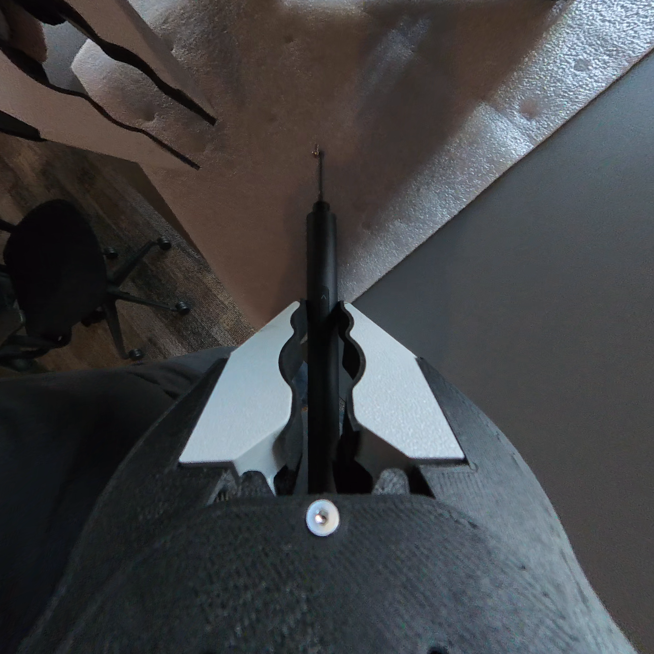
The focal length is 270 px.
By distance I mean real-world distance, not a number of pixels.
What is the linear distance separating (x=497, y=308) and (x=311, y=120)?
15.4 cm

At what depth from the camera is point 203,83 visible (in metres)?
0.19

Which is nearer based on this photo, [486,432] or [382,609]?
[382,609]

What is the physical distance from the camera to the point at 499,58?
14.1cm

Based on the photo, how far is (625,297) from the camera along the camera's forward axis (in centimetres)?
12.3

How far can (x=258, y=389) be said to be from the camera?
0.08m

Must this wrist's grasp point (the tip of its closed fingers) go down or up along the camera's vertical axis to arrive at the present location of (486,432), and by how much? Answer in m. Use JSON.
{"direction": "down", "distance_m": 0.040}

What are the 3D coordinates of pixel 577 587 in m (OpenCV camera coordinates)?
(0.041, 0.043, 0.045)

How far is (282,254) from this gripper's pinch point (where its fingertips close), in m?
0.04

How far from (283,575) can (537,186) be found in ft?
0.59

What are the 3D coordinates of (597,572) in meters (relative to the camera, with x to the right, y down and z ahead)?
(0.117, 0.106, 0.119)

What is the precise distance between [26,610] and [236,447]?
17.2 cm

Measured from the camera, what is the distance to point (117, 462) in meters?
0.18

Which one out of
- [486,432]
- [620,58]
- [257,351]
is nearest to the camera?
[486,432]

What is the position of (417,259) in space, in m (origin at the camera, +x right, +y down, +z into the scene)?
(0.049, -0.036, 0.148)

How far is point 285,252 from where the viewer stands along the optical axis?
0.17 meters

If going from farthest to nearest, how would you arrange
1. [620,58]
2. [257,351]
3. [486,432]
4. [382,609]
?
[620,58] > [257,351] > [486,432] > [382,609]

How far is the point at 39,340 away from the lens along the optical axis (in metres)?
1.07

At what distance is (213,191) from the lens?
0.18m

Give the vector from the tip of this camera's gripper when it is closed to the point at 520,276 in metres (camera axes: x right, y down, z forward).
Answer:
(0.097, -0.011, -0.019)

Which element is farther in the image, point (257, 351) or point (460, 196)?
point (460, 196)

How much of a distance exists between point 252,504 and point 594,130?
20.5cm

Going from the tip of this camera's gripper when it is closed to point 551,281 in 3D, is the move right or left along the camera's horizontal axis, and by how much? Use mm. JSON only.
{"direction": "right", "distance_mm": 109}

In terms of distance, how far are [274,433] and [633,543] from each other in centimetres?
16.4

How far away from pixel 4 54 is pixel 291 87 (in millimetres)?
131

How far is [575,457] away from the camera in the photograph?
0.406 feet

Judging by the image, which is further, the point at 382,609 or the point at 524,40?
the point at 524,40
